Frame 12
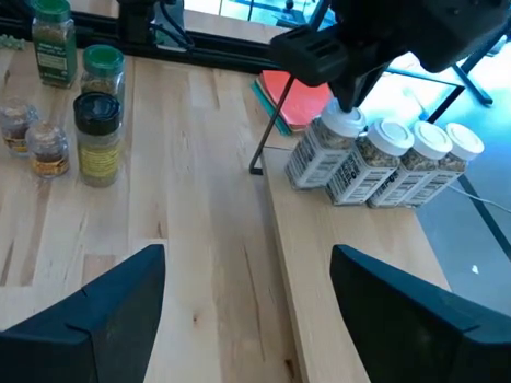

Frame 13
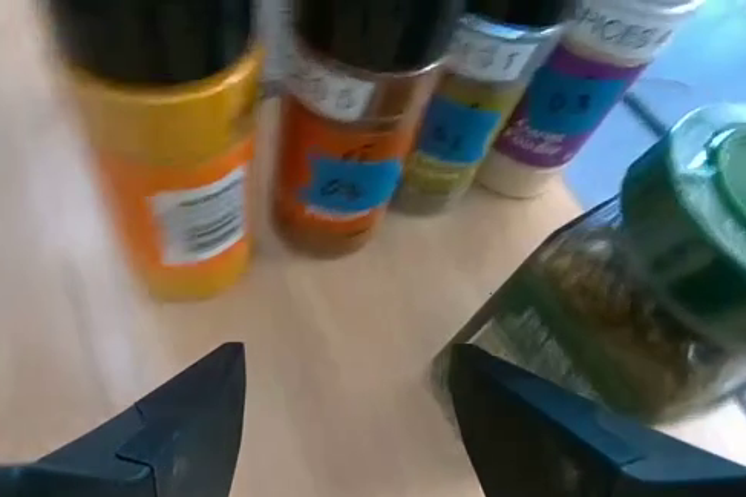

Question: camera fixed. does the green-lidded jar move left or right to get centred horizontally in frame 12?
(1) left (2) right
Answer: (2)

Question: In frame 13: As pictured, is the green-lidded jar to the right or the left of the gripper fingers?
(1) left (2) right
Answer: (2)

